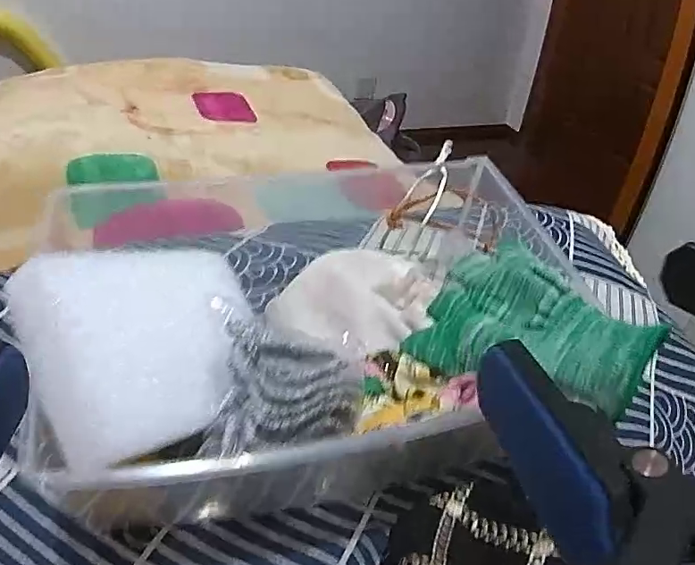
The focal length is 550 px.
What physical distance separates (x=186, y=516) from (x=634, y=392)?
0.184 m

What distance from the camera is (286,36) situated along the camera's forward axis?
1623mm

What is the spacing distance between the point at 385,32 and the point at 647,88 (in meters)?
1.028

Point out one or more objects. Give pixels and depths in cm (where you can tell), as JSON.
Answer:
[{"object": "yellow blanket", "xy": [120, 122], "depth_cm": 63.2}, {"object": "green knit sock", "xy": [522, 319], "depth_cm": 24.3}, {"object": "clear plastic bin", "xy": [254, 471]}]

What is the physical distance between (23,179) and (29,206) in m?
0.034

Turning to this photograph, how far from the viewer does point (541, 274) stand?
0.809 ft

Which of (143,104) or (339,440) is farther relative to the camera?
(143,104)

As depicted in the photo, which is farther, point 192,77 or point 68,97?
point 192,77

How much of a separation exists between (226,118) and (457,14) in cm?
153.8

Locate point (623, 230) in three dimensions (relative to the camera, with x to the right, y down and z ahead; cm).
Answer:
(76.0, -11.1, 136.3)

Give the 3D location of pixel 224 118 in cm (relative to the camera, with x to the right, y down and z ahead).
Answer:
(-17.5, -23.5, 75.0)

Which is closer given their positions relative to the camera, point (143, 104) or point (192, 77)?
point (143, 104)

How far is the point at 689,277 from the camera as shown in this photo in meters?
0.137

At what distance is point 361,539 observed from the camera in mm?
229

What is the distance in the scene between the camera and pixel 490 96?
2.293 meters

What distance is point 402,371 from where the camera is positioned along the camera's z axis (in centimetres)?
25.3

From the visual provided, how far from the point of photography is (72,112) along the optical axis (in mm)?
609

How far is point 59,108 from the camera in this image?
1.999ft
